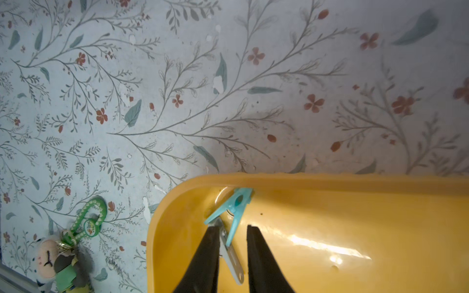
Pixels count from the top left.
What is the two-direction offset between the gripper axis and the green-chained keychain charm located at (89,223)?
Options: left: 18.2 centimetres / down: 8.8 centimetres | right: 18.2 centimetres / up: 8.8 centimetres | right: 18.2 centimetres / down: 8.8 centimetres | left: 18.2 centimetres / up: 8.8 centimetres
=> left: 18.2 centimetres / down: 8.8 centimetres
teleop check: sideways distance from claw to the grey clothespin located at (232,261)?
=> left: 0.1 centimetres
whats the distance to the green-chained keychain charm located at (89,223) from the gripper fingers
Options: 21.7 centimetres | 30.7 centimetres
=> 21.7 centimetres
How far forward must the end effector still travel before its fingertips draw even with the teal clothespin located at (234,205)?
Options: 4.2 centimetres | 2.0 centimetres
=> 4.2 centimetres
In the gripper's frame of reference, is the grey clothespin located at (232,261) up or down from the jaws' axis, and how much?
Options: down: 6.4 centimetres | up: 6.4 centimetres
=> down: 6.4 centimetres
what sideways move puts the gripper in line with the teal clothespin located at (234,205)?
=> right: 0.1 centimetres
